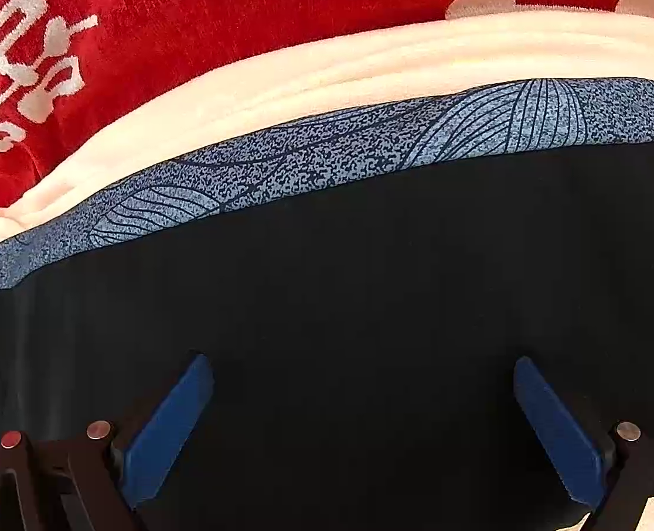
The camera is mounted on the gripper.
Query: What's the distance between the point at <506, 115> and the point at <410, 333>? Use inches. Round it.
Result: 4
Query: Estimate the distance from the camera to the point at <432, 441>. Use inches. Round it.
Result: 4
Query: Say the depth of the point at <259, 401>. Use inches. Round it.
Result: 5
